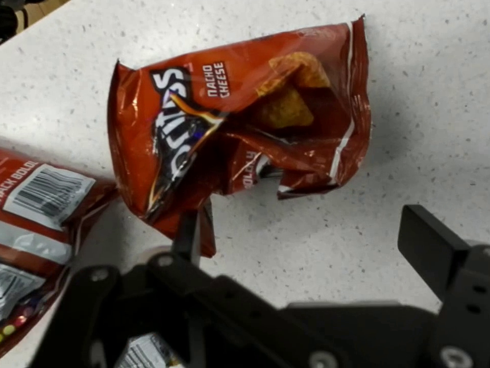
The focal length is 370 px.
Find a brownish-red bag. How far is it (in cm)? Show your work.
Position in the image: (243, 110)
Edge pixels: (113, 156), (369, 107)
Apparent span = √((369 - 113)² + (156 - 107)²) = 261 px
Physical span ≈ 13.4 cm
Depth = focal length × physical span / apparent span = 370 × 13.4 / 261 = 19.0 cm
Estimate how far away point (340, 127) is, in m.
0.18
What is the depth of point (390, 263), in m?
0.25
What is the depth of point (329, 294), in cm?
25.3
